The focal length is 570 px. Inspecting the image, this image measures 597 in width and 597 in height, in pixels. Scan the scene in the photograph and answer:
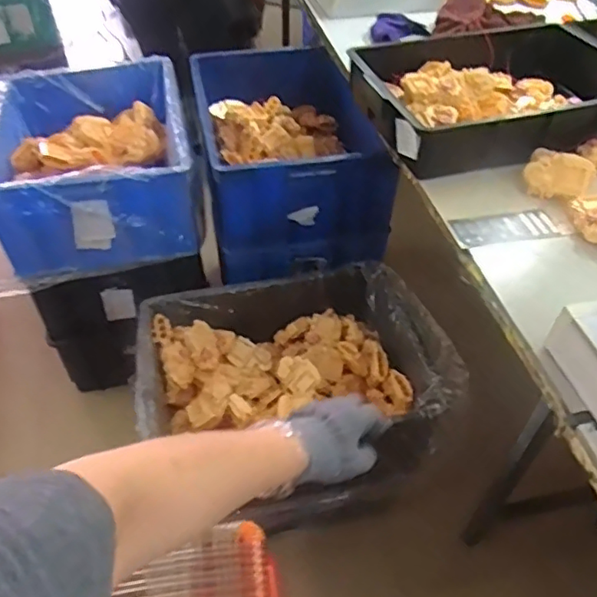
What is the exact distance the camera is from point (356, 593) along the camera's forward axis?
1316 mm

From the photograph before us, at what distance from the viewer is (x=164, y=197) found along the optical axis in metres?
1.174

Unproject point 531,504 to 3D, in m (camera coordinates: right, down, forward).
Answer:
(0.518, 0.459, 1.271)

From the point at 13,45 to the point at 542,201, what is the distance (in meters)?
1.874

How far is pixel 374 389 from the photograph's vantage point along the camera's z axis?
1.196 m

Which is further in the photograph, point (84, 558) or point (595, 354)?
point (595, 354)

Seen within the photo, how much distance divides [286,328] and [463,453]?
0.520 meters

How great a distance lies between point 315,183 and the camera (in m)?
1.245

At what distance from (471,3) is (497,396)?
0.951m

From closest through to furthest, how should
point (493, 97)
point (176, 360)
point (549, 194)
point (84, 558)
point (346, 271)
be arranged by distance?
point (84, 558) < point (549, 194) < point (493, 97) < point (176, 360) < point (346, 271)

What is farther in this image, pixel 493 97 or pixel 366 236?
pixel 366 236

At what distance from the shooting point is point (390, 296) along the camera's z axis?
4.042 ft

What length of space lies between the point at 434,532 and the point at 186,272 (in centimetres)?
87.2

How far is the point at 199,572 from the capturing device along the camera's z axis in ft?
2.482

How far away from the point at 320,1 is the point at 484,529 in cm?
136.5

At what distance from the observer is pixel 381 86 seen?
1.049 meters

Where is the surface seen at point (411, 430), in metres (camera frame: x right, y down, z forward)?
(0.196, 0.230, 0.990)

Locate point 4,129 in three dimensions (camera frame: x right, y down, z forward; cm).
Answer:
(-72.3, -41.7, 140.6)

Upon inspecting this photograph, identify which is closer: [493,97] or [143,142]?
[493,97]

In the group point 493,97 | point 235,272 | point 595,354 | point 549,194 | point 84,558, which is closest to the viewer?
point 84,558

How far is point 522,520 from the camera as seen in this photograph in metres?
1.275

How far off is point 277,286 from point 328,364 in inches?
8.03

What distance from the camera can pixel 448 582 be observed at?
1.306 metres
